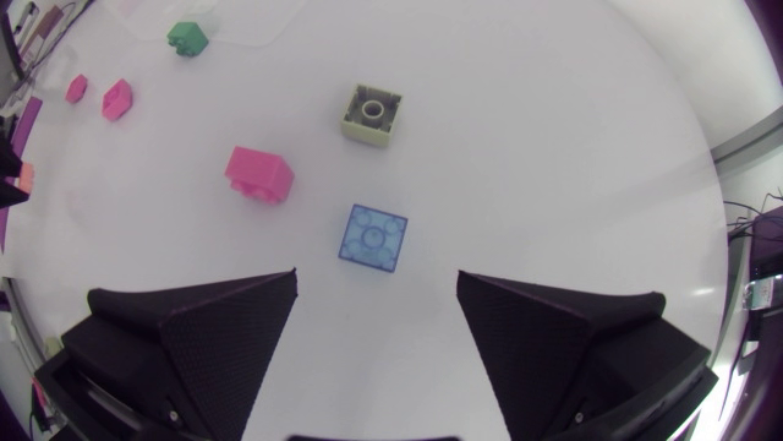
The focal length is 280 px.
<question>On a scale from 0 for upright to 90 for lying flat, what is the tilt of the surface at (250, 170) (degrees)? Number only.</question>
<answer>88</answer>
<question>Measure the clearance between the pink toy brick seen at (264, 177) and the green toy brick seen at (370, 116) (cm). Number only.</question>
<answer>4</answer>
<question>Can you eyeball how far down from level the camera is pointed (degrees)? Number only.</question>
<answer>79</answer>
